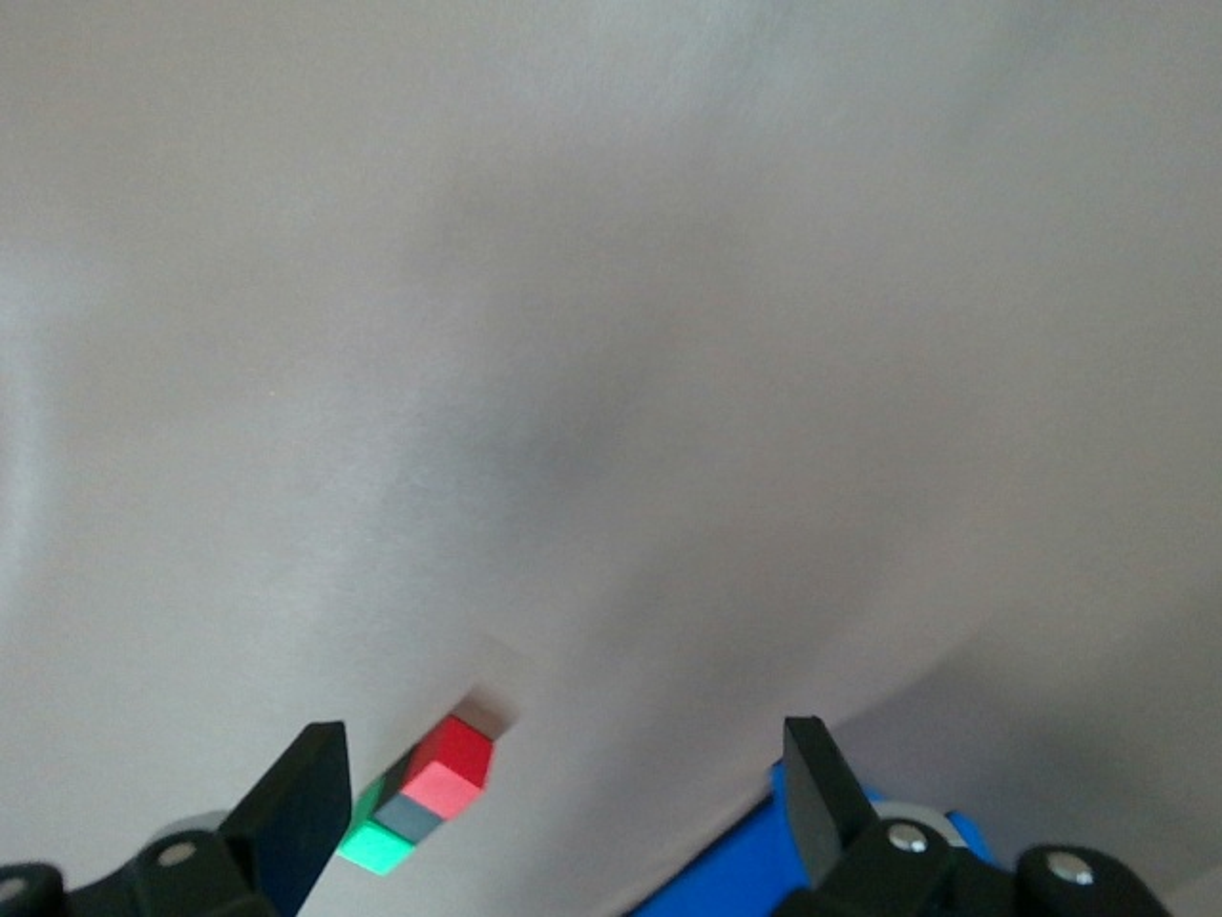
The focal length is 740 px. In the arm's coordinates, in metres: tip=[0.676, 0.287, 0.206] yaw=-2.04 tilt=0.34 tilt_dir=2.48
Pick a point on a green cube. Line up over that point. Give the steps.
Green cube: pixel (375, 849)
Spot straight below the gripper: (615, 398)
Gap right in the picture ≈ -0.144 m
Gap up in the picture ≈ -0.271 m
Picture right, in the arm's axes = (cos(yaw), sin(yaw)) = (cos(-2.04), sin(-2.04)) = (-0.452, -0.892)
Picture up, in the arm's axes = (-sin(yaw), cos(yaw)) = (0.892, -0.452)
Move = gap right · picture right + gap up · picture up = -0.144 · (-0.452, -0.892) + (-0.271) · (0.892, -0.452) = (-0.177, 0.251) m
New position = tip + move = (0.676, 0.287) + (-0.177, 0.251) = (0.499, 0.538) m
Distance to move = √((-0.177)² + 0.251²) = 0.307 m
Lined up to begin with (within 0.02 m)? 0.307 ≥ 0.02, so no
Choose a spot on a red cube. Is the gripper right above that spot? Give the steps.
Red cube: pixel (447, 772)
Spot straight below the gripper: (615, 398)
Gap right in the picture ≈ -0.093 m
Gap up in the picture ≈ -0.206 m
Picture right, in the arm's axes = (cos(yaw), sin(yaw)) = (cos(-2.04), sin(-2.04)) = (-0.452, -0.892)
Picture up, in the arm's axes = (-sin(yaw), cos(yaw)) = (0.892, -0.452)
Move = gap right · picture right + gap up · picture up = -0.093 · (-0.452, -0.892) + (-0.206) · (0.892, -0.452) = (-0.142, 0.176) m
New position = tip + move = (0.676, 0.287) + (-0.142, 0.176) = (0.534, 0.463) m
Distance to move = √((-0.142)² + 0.176²) = 0.226 m
Lined up (within 0.02 m)? 0.226 ≥ 0.02, so no
